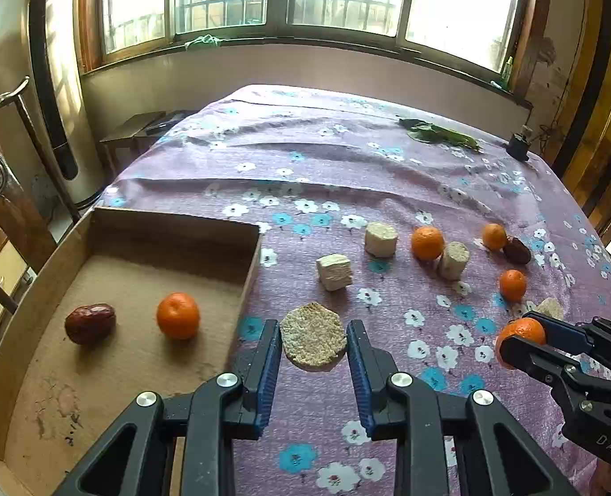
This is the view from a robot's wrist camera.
<question>Point (506, 271): how much farther than the orange at (178, 315)? Answer in cm. Digits only.</question>
<answer>6</answer>
<question>In the actual world, the red date at (90, 323) is how far from the orange at (178, 315)? Answer in cm. Digits only.</question>
<answer>8</answer>
<question>distance from camera to point (355, 337)? Answer in cm. Digits only.</question>
<answer>10</answer>
<question>If I'm looking through this camera, how far away is the box at (173, 225)? Answer in cm. Digits only.</question>
<answer>23</answer>
<question>Please identify which of point (352, 465) and the red date at (90, 323) is nearest the camera.</question>
<answer>point (352, 465)</answer>
<question>Compare point (255, 353) with point (543, 319): which one is closer to the camera?</question>
<answer>point (255, 353)</answer>
